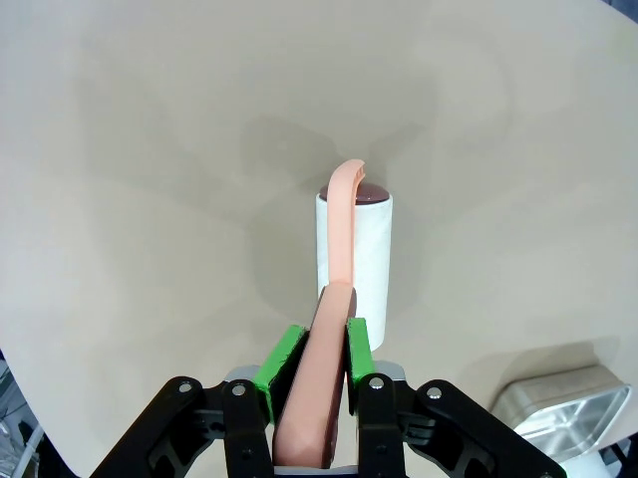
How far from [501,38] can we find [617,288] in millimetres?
276

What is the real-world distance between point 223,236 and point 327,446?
0.544 ft

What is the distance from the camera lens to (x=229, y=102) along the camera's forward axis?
0.204 m

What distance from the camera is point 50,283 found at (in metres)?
0.240

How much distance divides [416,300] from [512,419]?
16.1cm

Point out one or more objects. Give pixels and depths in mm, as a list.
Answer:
- roller (356, 254): 194 mm
- tabletop (151, 149): 211 mm

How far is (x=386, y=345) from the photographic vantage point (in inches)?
10.95

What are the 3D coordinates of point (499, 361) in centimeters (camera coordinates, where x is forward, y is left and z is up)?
(29.8, -17.0, -11.0)

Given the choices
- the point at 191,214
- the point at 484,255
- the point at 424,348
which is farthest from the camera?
the point at 424,348

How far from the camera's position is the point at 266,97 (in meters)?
0.205

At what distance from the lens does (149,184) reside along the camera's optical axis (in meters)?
0.219

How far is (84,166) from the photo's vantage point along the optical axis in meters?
0.210

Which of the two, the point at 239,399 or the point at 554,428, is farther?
the point at 554,428

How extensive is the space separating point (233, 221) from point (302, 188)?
5.0 cm

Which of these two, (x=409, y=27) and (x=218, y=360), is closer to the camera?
(x=409, y=27)

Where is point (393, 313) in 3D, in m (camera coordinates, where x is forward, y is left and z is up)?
(0.267, -0.057, -0.052)

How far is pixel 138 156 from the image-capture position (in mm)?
211

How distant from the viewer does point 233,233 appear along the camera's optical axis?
0.236 meters
